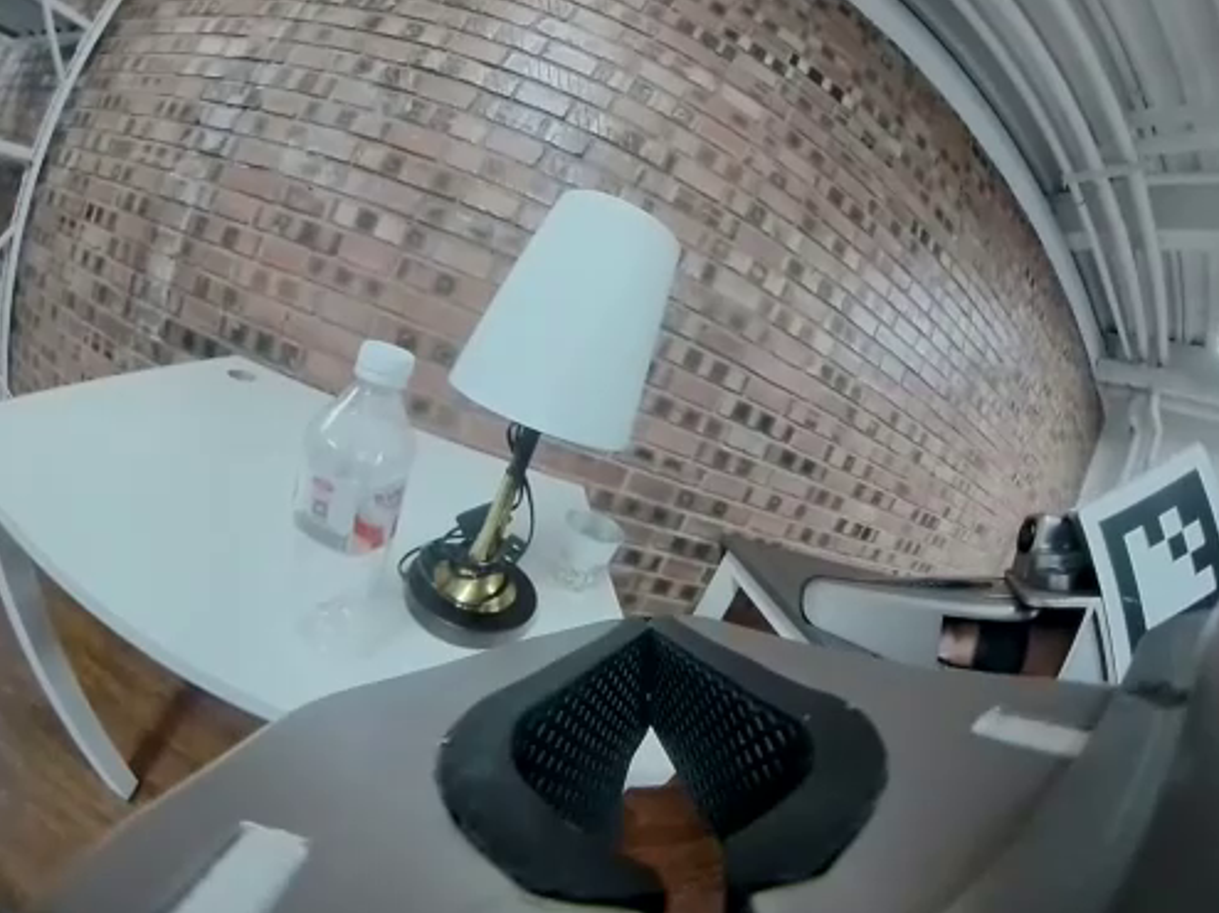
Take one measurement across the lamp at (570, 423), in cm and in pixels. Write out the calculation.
Physical size ~ 11.9 cm
Edges: (467, 396), (627, 439)
Size in pixels = sqrt((627 - 467)**2 + (439 - 396)**2) = 166 px
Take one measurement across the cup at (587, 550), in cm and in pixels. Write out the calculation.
Physical size ~ 9.3 cm
Edges: (577, 587), (598, 514)
Size in pixels = sqrt((598 - 577)**2 + (587 - 514)**2) = 76 px
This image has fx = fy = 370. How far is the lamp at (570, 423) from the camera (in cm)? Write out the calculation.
Distance from the camera = focal length * physical size / size in pixels = 370 * 11.9 / 166 = 26.5 cm
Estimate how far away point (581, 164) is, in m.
0.652
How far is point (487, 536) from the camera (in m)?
0.316
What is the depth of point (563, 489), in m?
0.744
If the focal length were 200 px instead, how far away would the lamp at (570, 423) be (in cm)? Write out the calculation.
Distance from the camera = focal length * physical size / size in pixels = 200 * 11.9 / 166 = 14.3 cm
